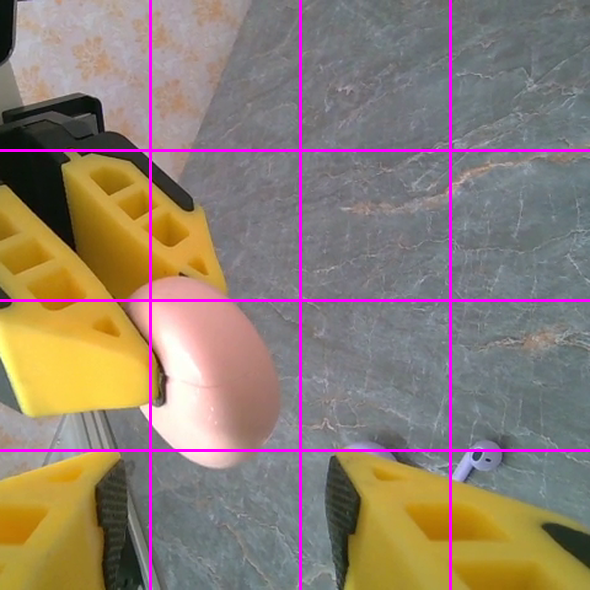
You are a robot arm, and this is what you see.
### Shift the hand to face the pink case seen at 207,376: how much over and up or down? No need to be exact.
4 mm to the left / 12 mm up

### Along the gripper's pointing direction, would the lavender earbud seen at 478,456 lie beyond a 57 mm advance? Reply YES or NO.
YES

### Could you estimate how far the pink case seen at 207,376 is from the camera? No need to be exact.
101 mm

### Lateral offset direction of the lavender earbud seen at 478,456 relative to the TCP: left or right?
Right

